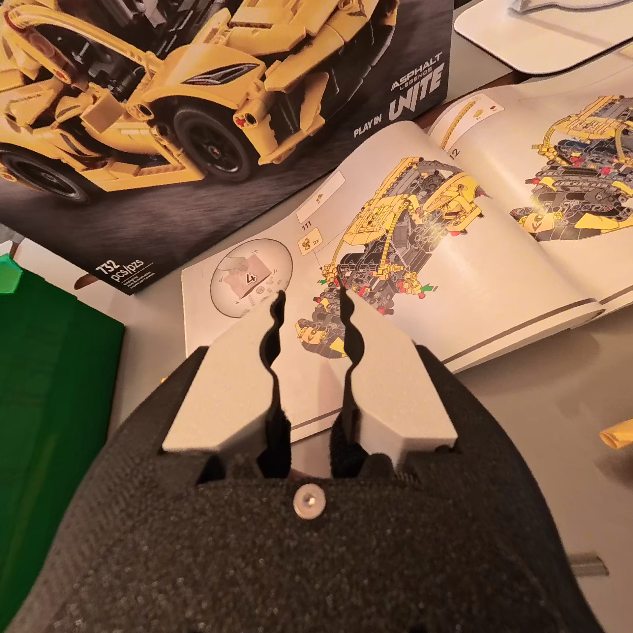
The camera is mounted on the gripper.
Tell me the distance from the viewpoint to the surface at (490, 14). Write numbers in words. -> Two hundred ninety-one millimetres.
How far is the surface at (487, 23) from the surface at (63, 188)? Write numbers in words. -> Four hundred forty millimetres.
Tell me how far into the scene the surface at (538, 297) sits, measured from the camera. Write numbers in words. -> One hundred thirty-three millimetres.
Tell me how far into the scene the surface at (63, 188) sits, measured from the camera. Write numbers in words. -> One hundred ninety-six millimetres.
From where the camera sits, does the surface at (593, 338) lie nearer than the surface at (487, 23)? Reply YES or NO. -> YES.
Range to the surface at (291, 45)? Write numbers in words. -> One hundred eighty-five millimetres.
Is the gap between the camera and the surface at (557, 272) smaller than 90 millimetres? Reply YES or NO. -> NO.
